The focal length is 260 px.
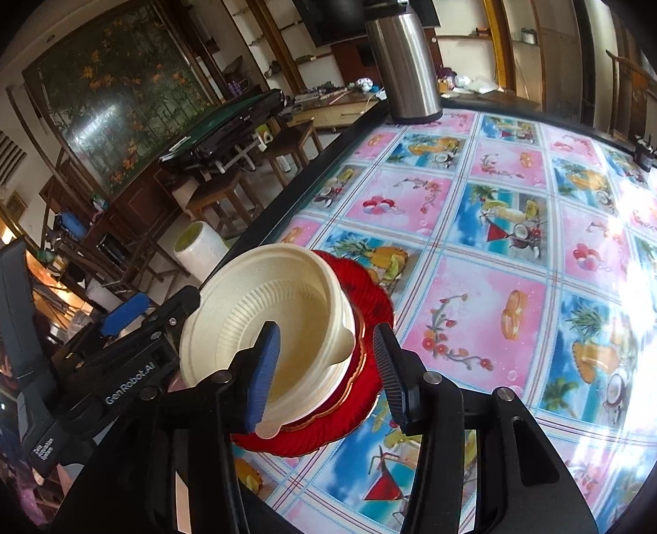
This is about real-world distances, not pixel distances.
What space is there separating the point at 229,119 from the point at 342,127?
47.48 inches

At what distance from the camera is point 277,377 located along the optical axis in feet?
0.62

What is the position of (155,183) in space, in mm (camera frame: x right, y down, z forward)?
(-1877, -914, 2221)

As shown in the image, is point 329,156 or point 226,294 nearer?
point 226,294

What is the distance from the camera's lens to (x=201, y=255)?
128.0cm

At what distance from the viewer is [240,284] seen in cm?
22.6

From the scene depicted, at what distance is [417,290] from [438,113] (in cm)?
44.2

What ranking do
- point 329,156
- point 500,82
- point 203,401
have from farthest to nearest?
point 500,82 → point 329,156 → point 203,401

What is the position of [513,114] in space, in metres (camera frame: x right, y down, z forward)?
(0.431, -0.356, 0.400)

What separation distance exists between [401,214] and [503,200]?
0.15 m

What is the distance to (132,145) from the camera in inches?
74.94

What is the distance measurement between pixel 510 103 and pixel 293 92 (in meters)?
2.37

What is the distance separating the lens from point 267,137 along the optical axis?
254.5cm

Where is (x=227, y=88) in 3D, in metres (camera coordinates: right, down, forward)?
(-1.285, -2.290, 2.514)

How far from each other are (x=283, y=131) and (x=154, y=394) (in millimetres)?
1819

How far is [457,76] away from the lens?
4.921 feet

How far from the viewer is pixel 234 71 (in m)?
2.43

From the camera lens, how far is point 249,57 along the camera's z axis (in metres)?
2.24

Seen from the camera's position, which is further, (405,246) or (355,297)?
(405,246)

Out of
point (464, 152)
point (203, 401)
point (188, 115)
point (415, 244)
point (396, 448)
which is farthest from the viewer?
point (188, 115)

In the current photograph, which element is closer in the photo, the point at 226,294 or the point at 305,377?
the point at 305,377

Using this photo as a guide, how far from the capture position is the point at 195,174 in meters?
2.08

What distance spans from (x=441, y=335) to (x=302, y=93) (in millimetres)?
3073
